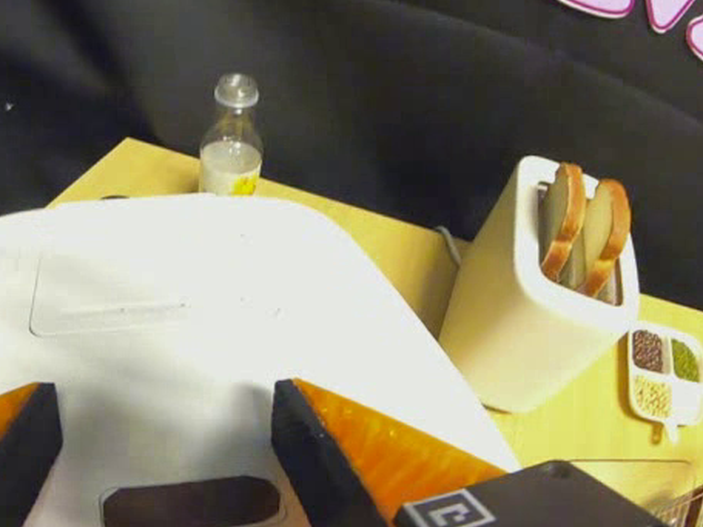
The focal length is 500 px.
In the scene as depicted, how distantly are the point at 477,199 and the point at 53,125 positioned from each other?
0.614 m

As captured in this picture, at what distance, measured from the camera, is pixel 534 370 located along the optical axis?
0.383 meters

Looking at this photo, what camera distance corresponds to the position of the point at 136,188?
0.545 metres

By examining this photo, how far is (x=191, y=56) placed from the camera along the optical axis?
0.509 m

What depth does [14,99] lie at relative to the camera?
559 millimetres

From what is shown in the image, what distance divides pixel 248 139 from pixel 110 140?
0.991 ft

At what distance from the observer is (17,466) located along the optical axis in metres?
0.102

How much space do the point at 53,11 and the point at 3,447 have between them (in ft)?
2.061

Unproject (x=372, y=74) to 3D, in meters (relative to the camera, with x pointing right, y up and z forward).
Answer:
(0.035, 0.231, 0.515)

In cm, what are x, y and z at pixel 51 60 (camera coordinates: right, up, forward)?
(-38.7, 30.9, 51.4)

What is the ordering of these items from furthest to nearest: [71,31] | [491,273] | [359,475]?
[71,31]
[491,273]
[359,475]

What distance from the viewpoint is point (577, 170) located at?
14.86 inches

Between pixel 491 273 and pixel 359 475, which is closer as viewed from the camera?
pixel 359 475

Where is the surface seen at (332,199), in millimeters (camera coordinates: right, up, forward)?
(-24, 92, 632)

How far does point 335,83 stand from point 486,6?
20.4 centimetres

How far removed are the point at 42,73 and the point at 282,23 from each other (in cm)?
35.5

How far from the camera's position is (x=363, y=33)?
0.482 m

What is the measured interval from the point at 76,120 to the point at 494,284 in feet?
1.949

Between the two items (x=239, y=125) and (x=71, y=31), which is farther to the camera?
(x=71, y=31)

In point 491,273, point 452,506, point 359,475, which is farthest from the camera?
point 491,273

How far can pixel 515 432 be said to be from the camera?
0.436 metres

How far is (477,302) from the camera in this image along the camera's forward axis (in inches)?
17.05

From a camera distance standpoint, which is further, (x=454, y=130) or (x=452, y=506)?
(x=454, y=130)
